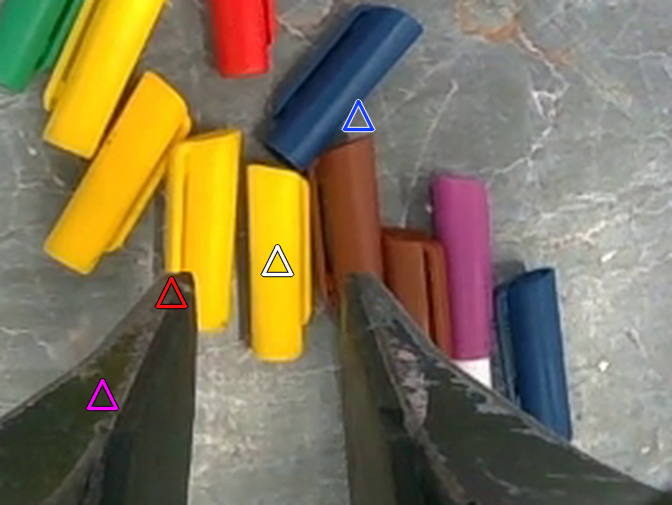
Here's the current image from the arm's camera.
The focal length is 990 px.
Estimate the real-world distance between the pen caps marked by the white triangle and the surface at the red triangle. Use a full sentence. The vector from the pen caps marked by the white triangle to the surface at the red triangle has a length of 7.6 cm.
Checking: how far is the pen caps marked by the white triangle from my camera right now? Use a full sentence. Looking through the camera, the pen caps marked by the white triangle is about 21.0 cm away.
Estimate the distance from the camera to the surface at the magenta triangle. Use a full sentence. The camera's distance to the surface at the magenta triangle comes out to 9.8 cm.
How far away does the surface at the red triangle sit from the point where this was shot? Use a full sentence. In this image, the depth of the surface at the red triangle is roughly 13.4 cm.
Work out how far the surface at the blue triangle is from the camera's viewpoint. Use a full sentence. The z-distance from the camera to the surface at the blue triangle is 22.2 cm.
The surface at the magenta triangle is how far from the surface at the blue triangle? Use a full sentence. Measured in 3D, the distance from the surface at the blue triangle to the surface at the magenta triangle is 13.6 cm.
